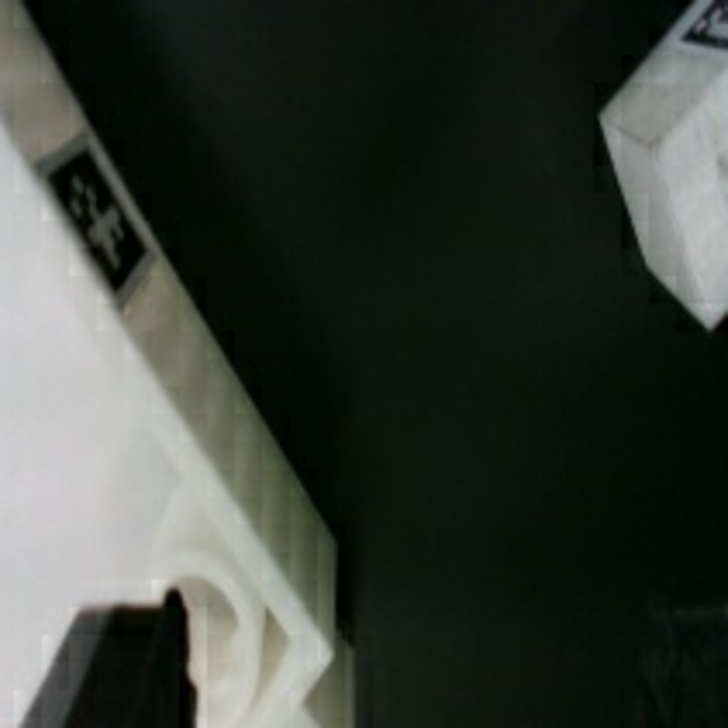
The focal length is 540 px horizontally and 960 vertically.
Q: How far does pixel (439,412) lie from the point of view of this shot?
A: 16.3cm
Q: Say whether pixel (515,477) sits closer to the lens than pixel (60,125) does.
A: Nope
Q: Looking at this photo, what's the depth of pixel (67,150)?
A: 12.9cm
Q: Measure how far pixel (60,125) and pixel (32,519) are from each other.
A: 7.3cm
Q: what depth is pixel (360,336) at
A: 15.7cm
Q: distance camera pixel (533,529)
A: 17.2cm
